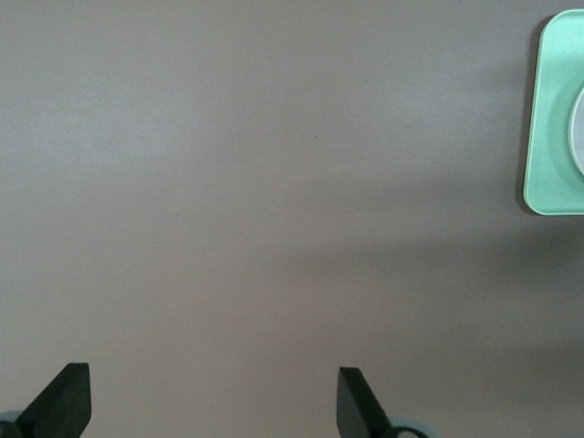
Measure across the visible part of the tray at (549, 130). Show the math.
Actual size ~ 26.0 cm
Edge pixels: (550, 18), (550, 215)
Size in the image = 215 - 18 = 197 px
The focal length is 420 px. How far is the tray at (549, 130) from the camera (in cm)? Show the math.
Distance = focal length * actual size / size in the image = 420 * 26.0 / 197 = 55.4 cm
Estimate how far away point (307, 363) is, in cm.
62.8
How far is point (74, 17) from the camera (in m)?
0.548
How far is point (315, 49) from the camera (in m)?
0.556
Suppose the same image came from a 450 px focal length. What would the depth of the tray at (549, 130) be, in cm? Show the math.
Distance = focal length * actual size / size in the image = 450 * 26.0 / 197 = 59.4 cm
